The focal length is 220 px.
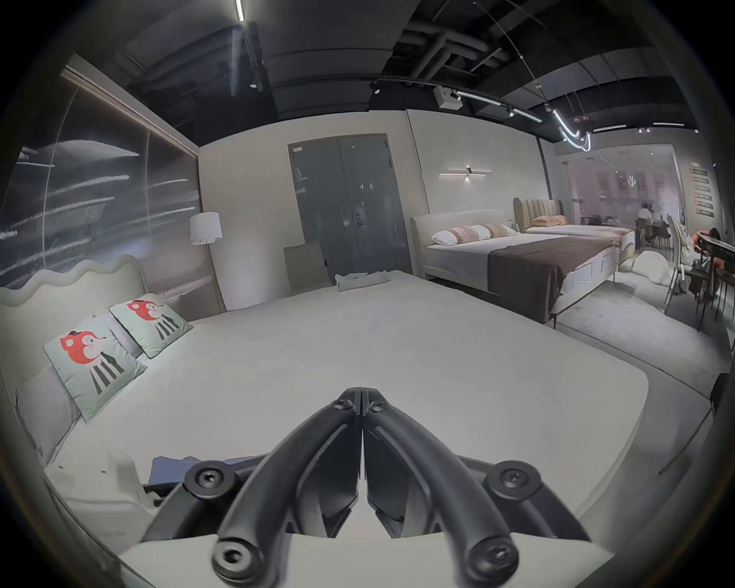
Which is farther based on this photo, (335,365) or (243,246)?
(243,246)

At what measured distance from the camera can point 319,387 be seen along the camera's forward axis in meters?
0.426

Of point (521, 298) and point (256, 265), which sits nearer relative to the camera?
point (521, 298)

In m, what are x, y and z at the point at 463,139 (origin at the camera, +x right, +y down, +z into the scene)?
(1.661, -2.690, 2.896)

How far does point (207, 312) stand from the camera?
214.5 cm

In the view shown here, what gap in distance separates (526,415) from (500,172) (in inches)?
174.14

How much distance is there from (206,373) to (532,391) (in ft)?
2.704

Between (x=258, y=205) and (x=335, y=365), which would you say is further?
(x=258, y=205)

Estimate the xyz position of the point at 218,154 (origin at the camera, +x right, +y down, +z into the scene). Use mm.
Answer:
(-2141, -2015, 2197)

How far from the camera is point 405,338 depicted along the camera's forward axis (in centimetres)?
57.1

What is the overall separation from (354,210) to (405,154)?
121.1cm

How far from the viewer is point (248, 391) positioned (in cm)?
43.5

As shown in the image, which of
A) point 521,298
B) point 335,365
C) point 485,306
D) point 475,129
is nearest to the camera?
point 335,365

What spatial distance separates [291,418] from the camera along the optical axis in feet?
1.127

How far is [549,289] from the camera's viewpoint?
1125 mm

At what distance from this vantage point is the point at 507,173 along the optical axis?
10.466 feet

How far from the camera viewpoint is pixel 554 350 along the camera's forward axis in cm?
35.1

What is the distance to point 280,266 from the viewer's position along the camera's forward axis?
109.20 inches

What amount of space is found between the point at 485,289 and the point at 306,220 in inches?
91.25

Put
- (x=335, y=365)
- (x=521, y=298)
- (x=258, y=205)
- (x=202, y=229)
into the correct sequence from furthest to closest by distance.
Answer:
(x=258, y=205), (x=202, y=229), (x=521, y=298), (x=335, y=365)

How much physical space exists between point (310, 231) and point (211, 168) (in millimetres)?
1824

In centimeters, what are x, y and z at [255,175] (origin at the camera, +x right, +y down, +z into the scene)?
(-153.2, -163.6, 242.2)

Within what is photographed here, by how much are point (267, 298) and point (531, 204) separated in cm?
510.3
